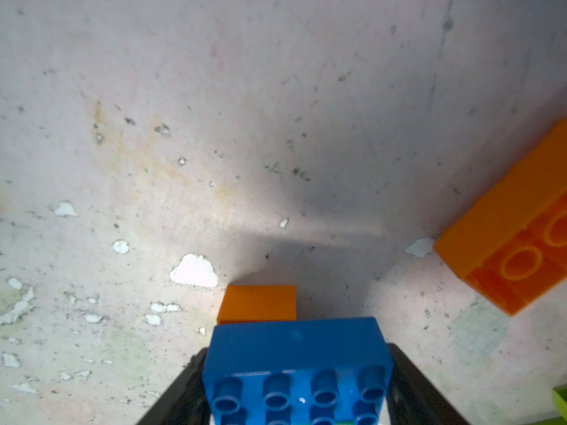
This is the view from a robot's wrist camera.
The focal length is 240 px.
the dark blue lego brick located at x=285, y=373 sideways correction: 0.3 centimeters left
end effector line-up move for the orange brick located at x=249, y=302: 1.9 centimeters left; 0.9 centimeters up
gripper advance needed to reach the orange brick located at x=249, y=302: 1.6 centimeters
